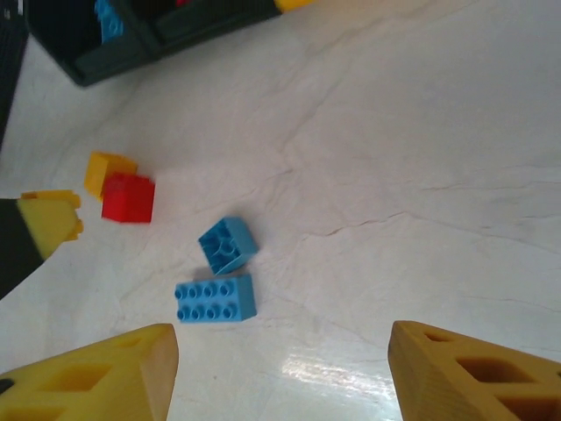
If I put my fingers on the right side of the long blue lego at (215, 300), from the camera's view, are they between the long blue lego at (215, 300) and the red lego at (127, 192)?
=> no
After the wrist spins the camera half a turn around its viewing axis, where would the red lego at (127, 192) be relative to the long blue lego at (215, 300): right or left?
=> right
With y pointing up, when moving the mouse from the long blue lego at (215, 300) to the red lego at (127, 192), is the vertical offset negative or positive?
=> positive
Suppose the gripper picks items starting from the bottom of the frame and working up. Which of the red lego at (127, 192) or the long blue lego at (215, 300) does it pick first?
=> the long blue lego
